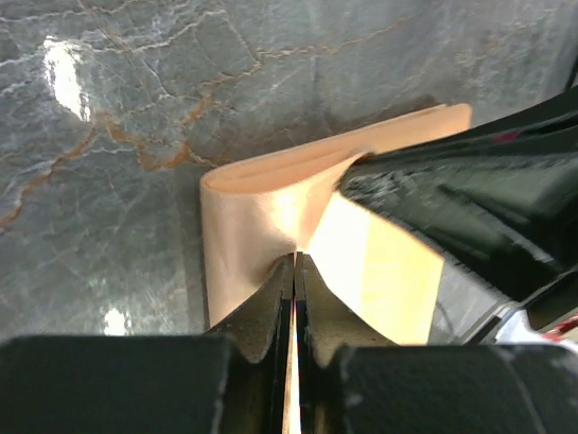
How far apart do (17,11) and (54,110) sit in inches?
0.87

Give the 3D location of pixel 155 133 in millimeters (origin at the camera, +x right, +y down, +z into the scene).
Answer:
(-39, -24, 121)

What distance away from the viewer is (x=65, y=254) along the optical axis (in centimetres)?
11.8

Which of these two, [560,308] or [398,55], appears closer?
[560,308]

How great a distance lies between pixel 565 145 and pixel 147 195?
0.419 feet

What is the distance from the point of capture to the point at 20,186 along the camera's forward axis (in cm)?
10.3

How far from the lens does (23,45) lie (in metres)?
0.091

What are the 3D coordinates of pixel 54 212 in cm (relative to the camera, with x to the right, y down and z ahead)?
(-6.2, -0.1, 11.1)

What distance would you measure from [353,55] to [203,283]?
0.107 metres

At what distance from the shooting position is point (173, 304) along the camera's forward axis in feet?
0.503

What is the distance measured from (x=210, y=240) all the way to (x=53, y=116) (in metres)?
0.059

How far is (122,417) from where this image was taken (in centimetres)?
3.1

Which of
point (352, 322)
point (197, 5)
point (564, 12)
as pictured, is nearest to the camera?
point (352, 322)

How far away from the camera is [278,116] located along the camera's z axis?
150 mm

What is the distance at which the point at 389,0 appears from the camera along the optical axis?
165 millimetres

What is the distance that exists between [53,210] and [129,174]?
2.2 centimetres

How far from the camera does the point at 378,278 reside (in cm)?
23.9

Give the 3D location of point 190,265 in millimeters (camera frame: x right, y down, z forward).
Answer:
(-35, 18, 151)

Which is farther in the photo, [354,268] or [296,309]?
[354,268]

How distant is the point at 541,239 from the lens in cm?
14.2

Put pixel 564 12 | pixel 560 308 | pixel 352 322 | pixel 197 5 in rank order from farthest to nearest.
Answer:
pixel 564 12 → pixel 560 308 → pixel 197 5 → pixel 352 322

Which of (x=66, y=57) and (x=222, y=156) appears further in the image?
(x=222, y=156)

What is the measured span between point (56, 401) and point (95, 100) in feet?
0.300
